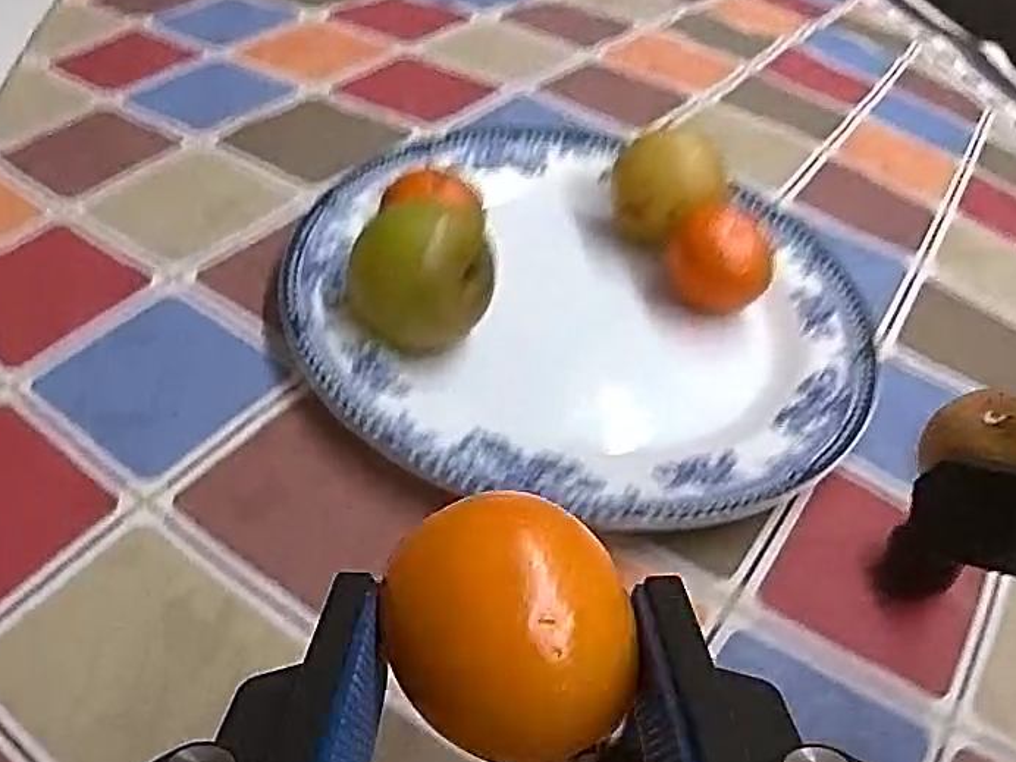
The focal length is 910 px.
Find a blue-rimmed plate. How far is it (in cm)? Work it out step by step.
Pixel: (586, 391)
Endpoints: (283, 256), (874, 393)
Size in the image = √((874 − 283)² + (393 − 256)²) = 607 px
Actual size ≈ 21.2 cm
Depth = focal length × actual size ÷ size in the image = 910 × 21.2 ÷ 607 = 31.8 cm
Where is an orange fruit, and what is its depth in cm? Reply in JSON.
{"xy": [504, 610], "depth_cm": 10.2}
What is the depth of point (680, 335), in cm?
32.4
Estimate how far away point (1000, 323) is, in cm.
36.7
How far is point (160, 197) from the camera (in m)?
0.353
